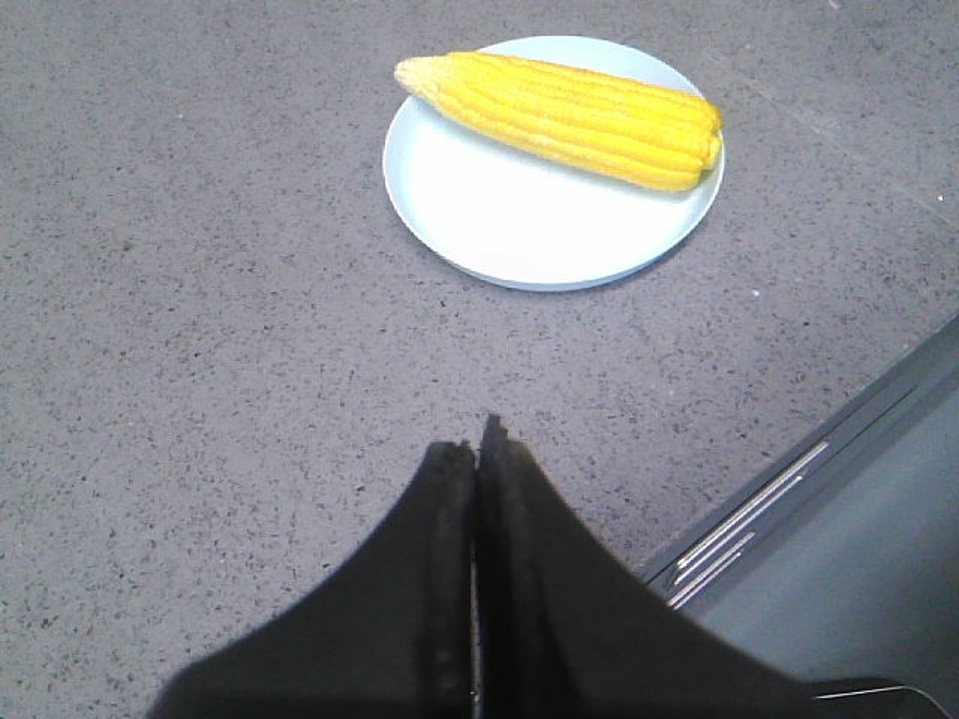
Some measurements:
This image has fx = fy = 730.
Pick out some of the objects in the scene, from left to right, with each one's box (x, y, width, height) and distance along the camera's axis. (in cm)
- white plate: [384, 36, 341, 255], 40.0 cm
- yellow corn cob: [394, 52, 328, 140], 37.0 cm

